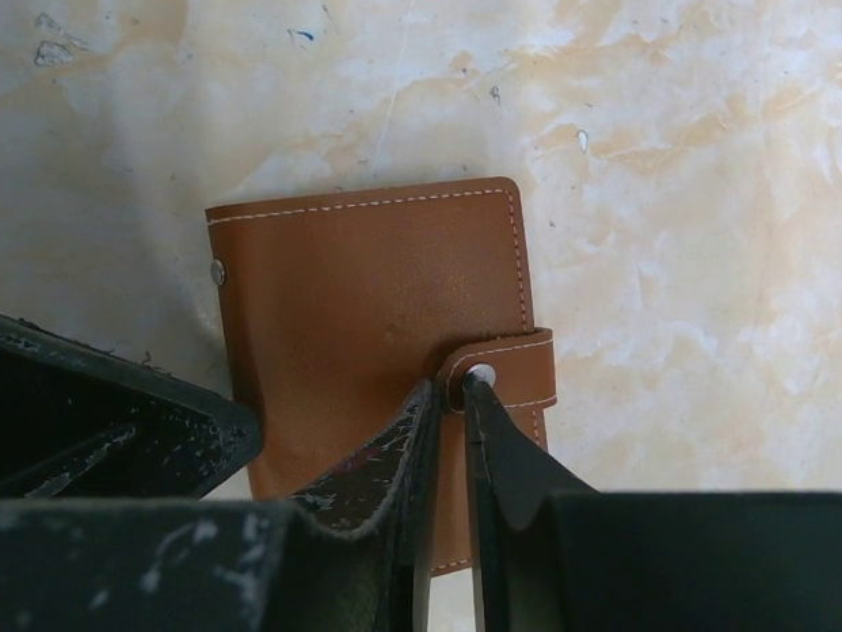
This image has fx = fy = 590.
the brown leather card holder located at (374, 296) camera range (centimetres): 15
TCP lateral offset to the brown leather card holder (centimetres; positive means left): 2
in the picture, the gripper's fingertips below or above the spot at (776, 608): above
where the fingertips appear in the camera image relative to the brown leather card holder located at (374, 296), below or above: below
